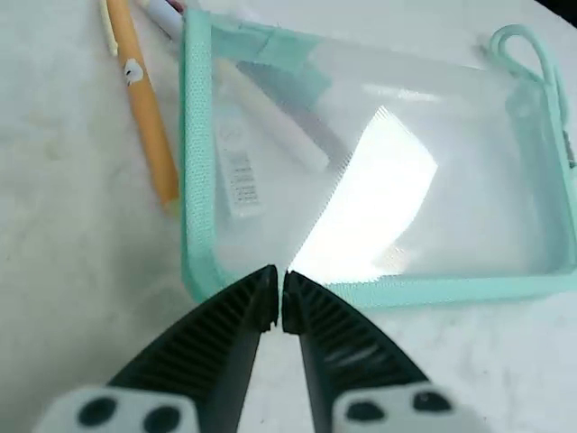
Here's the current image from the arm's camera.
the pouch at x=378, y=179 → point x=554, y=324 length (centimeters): 12.1
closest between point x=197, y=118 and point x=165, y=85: point x=197, y=118
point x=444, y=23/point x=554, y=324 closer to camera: point x=554, y=324
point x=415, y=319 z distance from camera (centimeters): 19.2
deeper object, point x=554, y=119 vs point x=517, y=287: point x=554, y=119
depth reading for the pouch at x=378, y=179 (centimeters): 21.7
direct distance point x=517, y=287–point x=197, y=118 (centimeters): 17.4
